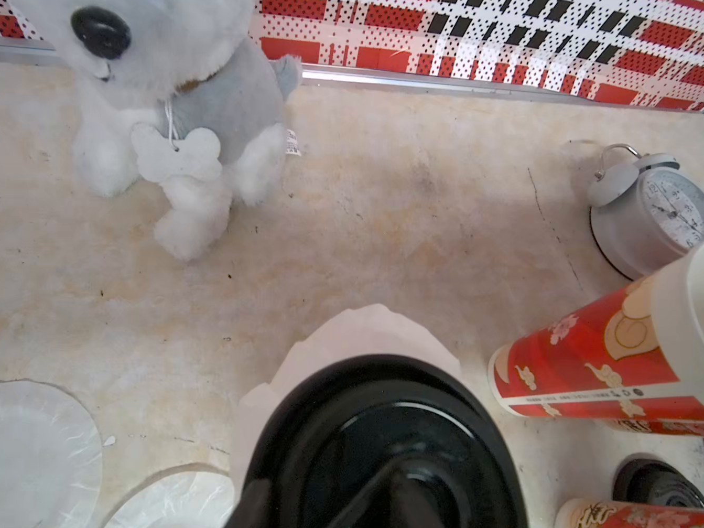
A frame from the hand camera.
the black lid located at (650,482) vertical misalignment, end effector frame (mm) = 181 down
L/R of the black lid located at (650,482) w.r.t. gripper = right
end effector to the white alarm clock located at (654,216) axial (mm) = 294
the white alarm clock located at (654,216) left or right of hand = right
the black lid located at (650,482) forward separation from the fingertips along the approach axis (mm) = 141
